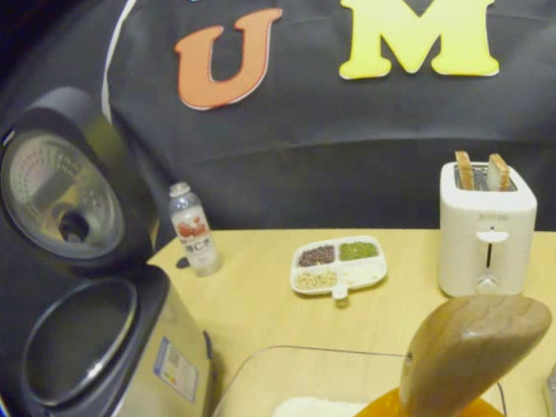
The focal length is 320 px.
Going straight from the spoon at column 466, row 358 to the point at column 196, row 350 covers 35.3cm.
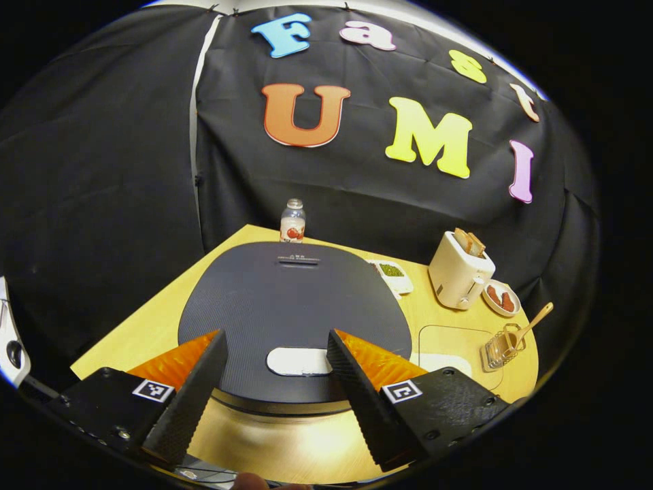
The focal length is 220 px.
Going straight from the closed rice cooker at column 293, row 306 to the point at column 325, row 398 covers 10.0cm.
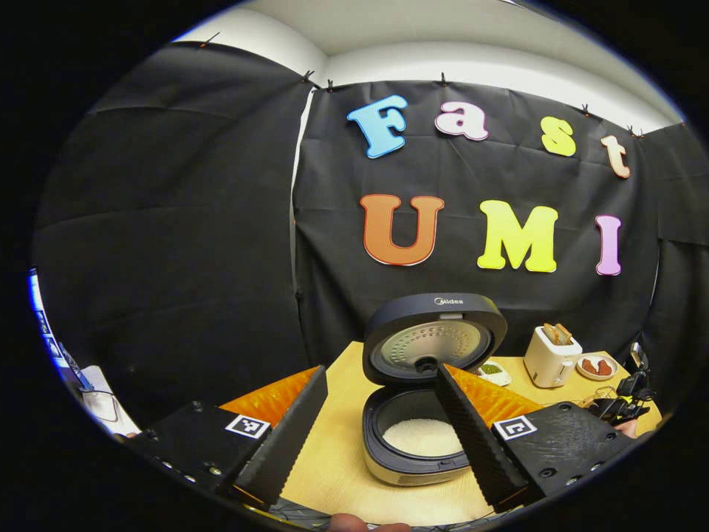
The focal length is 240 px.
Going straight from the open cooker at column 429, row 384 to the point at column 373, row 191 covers 77.1cm.
